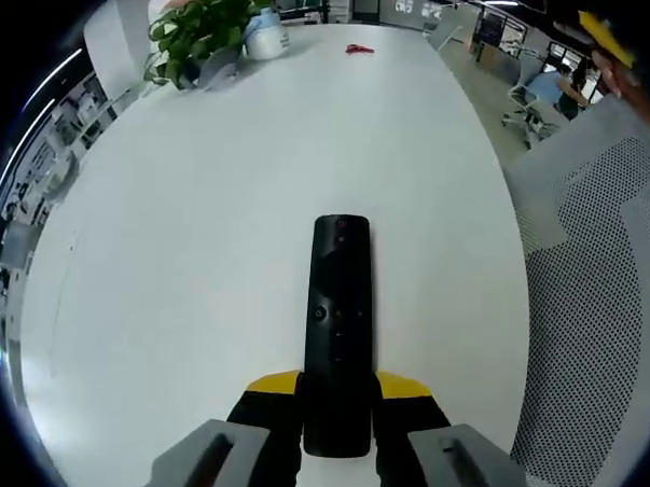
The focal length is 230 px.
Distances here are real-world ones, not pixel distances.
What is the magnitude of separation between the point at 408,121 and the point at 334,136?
9.7 cm

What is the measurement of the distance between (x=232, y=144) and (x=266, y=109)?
0.271 feet

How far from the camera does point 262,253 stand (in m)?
0.162

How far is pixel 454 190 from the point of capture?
0.590 feet

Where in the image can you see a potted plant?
(204, 31)

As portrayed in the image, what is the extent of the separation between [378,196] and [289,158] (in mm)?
94

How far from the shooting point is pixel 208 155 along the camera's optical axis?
22.8 centimetres

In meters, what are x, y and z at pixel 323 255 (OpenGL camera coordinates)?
(-0.001, -0.007, -0.127)

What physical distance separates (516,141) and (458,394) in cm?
227.2

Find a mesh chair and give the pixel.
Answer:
(608, 263)

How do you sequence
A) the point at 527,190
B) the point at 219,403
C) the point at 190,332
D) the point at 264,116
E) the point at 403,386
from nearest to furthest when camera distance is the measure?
the point at 403,386 < the point at 219,403 < the point at 190,332 < the point at 527,190 < the point at 264,116

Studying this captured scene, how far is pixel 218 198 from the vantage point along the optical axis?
19.2cm

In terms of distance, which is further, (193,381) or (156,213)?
(156,213)

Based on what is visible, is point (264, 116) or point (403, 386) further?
point (264, 116)

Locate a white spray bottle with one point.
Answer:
(265, 37)

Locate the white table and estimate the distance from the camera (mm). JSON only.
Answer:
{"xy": [198, 198], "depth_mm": 196}

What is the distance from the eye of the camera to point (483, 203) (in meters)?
0.172

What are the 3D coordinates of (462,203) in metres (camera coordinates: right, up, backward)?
(0.121, 0.038, -0.172)

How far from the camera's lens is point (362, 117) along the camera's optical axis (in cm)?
23.9

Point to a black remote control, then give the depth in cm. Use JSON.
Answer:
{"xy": [339, 317], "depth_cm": 11.0}

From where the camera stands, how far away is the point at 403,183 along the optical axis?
0.185 m

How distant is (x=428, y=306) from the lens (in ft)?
0.442
